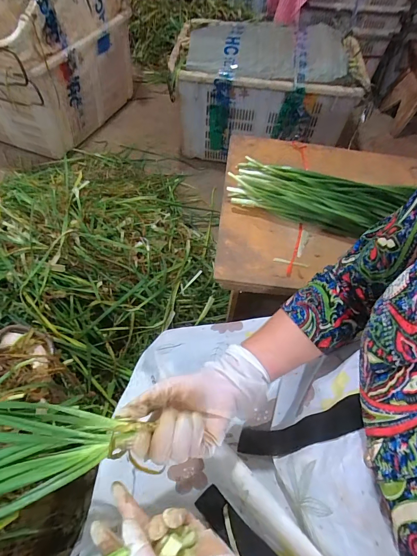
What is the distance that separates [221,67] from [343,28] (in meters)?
0.707

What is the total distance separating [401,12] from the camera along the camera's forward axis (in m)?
1.411

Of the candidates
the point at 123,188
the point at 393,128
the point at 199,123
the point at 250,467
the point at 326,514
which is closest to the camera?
the point at 326,514

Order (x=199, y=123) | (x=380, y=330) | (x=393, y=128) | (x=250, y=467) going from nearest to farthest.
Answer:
(x=380, y=330), (x=250, y=467), (x=199, y=123), (x=393, y=128)

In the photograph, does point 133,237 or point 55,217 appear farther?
point 133,237

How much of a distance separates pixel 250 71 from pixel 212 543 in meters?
1.156

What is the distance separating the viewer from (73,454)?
32.7 cm

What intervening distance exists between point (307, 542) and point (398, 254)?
0.288 m

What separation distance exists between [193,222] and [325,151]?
0.540 m

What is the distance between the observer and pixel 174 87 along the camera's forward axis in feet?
3.487

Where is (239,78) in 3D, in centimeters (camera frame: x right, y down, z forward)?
(9.5, -62.1, 104.2)

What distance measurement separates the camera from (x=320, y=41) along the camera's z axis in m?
1.208

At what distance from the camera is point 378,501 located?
259mm

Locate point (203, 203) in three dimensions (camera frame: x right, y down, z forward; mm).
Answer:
(-16, -270, 1224)

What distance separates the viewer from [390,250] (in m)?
0.298

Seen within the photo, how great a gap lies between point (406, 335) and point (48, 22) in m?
1.169

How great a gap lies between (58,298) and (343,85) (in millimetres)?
1073

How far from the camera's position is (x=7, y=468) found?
32.3cm

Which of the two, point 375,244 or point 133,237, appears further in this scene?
point 133,237

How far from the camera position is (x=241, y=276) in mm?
566

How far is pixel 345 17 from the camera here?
53.45 inches

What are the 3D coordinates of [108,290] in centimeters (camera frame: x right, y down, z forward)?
(-24.7, 3.2, 82.6)

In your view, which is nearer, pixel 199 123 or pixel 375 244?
pixel 375 244
